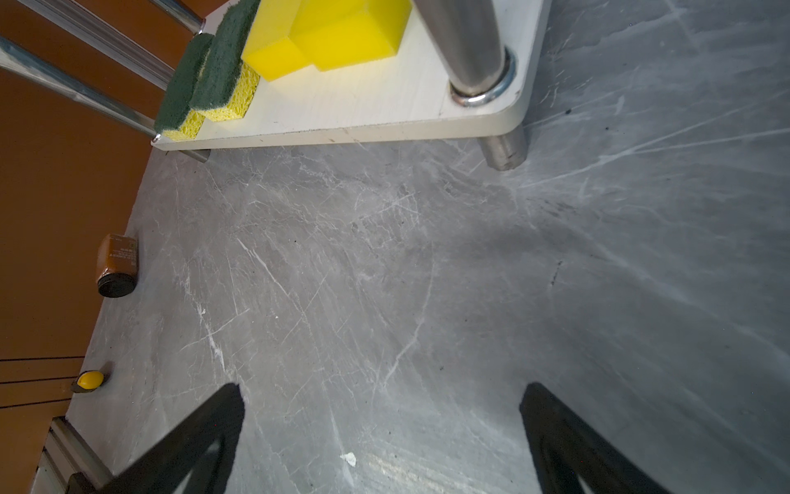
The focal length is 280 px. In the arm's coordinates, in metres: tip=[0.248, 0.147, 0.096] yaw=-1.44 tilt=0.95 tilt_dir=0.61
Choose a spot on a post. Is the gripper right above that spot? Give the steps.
Post: at (462, 24)
Where the gripper would land: (462, 374)
Gap right in the picture ≈ 0.045 m
Gap up in the picture ≈ 0.117 m
Picture right, in the arm's axes = (cos(yaw), sin(yaw)) = (cos(-1.44), sin(-1.44)) = (0.130, -0.991)
Picture up, in the arm's axes = (-sin(yaw), cos(yaw)) = (0.991, 0.130)
Move = gap right · picture right + gap up · picture up = 0.045 · (0.130, -0.991) + 0.117 · (0.991, 0.130) = (0.122, -0.029) m
Goal = tip + move = (0.248, 0.147) + (0.122, -0.029) = (0.370, 0.118) m
Length of the move = √(0.122² + (-0.029)²) = 0.125 m
Lined up (within 0.02 m)? 0.125 ≥ 0.02, so no
